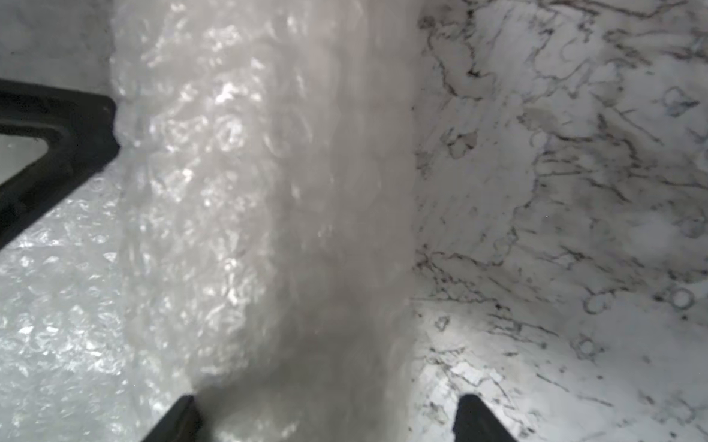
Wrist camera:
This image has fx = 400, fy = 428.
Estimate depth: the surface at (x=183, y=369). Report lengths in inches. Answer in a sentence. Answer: The camera is separated from the surface at (x=183, y=369) by 3.7 inches.
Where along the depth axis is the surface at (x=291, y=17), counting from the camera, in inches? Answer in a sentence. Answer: The estimated depth of the surface at (x=291, y=17) from the camera is 2.7 inches.
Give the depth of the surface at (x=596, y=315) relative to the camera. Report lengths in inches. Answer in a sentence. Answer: The estimated depth of the surface at (x=596, y=315) from the camera is 4.8 inches.
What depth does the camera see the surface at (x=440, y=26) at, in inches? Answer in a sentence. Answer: From where the picture was taken, the surface at (x=440, y=26) is about 4.6 inches away.
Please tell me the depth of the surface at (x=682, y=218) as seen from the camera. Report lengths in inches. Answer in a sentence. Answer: Seen from the camera, the surface at (x=682, y=218) lies at a depth of 4.4 inches.
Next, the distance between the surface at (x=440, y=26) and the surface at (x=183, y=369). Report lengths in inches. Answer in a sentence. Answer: The vector from the surface at (x=440, y=26) to the surface at (x=183, y=369) has a length of 4.3 inches.
